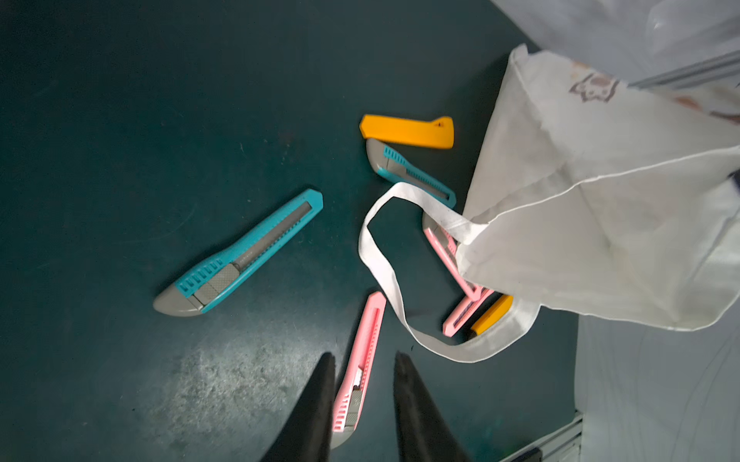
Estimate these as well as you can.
[request] Say the depth of the spot at pixel (416, 348).
[A] 34.4 cm
[B] 154.3 cm
[C] 72.8 cm
[reply] [A] 34.4 cm
[request] Which is closer to the camera if you compare the spot at pixel (257, 175) and the spot at pixel (460, 38)?
[A] the spot at pixel (257, 175)
[B] the spot at pixel (460, 38)
[reply] [A] the spot at pixel (257, 175)
[request] how far is it the spot at pixel (139, 352) to the spot at pixel (460, 38)
[A] 33.6 cm
[B] 49.9 cm
[reply] [B] 49.9 cm
[request] please estimate depth for the spot at pixel (202, 243)
[A] 21.8 cm
[B] 150.3 cm
[C] 41.5 cm
[D] 79.0 cm
[reply] [A] 21.8 cm
